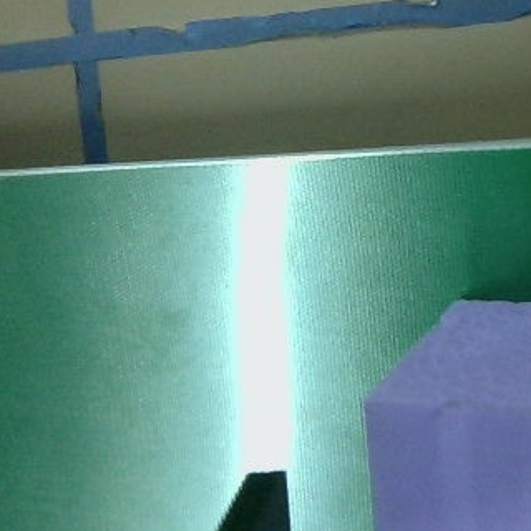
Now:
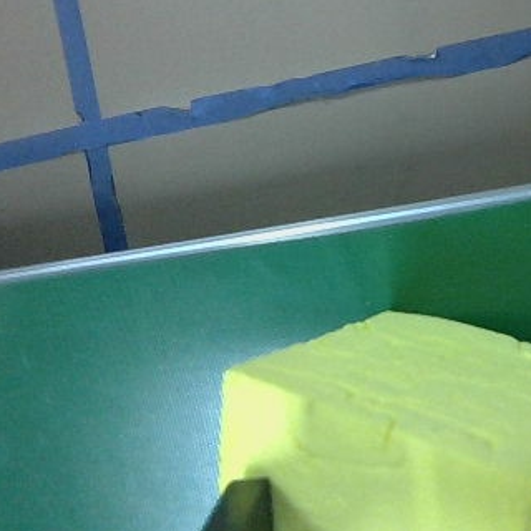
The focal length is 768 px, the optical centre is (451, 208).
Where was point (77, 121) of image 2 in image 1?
[70, 33]
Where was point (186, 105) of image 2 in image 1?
[180, 27]
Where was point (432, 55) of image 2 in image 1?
[433, 3]
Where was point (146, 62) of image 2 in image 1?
out of view
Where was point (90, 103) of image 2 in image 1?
[85, 16]
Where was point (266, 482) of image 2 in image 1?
moved
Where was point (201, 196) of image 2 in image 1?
[187, 122]
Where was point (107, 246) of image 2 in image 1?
[87, 162]
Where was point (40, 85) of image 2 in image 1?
out of view
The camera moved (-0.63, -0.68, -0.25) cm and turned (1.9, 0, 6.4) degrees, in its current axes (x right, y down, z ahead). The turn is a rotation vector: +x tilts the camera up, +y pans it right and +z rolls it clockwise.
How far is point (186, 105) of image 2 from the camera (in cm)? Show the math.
In image 1: (180, 27)
Lens distortion: small
Without the rotation = (180, 27) rotated by (-1.9, 0, -6.4) degrees = (165, 85)
Disparity in x = 165 − 186 = -21 px
Pixels from centre = 165 − 451 = -286 px
Depth = (focal length × move right − pixels from centre × move ahead) / disparity = (768 × (-0.63) − (-286) × (-0.25)) / (-21) = (-483.84 − 71.5) / (-21) = -555.34 / (-21) = 26.4 cm
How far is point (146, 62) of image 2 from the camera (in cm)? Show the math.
In image 1: out of view, so can't triangulate
Depth ≈ 27.0 cm
